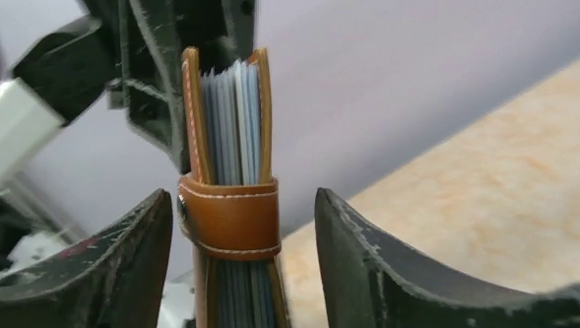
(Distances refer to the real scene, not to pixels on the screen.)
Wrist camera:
How long would a straight line from the spot at (166, 125) to the spot at (124, 221) be?
Answer:
10.1 cm
How long would a straight line from the spot at (99, 161) to the spot at (352, 238) be?
Answer:
68.5 cm
How long would a straight line from the spot at (247, 46) to the spot at (199, 42) be?
Answer:
3.5 cm
When you look at this picture and think about how far things are from the camera, which would you say is nearer, the spot at (247, 46) or the spot at (352, 238)?
Answer:
The spot at (352, 238)
The spot at (547, 48) and the spot at (166, 125): which is further from the camera?
Answer:
The spot at (547, 48)
How do the spot at (99, 161) and the spot at (124, 221) compare, which is closer to the camera?
Answer:
The spot at (124, 221)
Can you tell how far the spot at (199, 42) is from the camera?
Answer:
21.4 cm
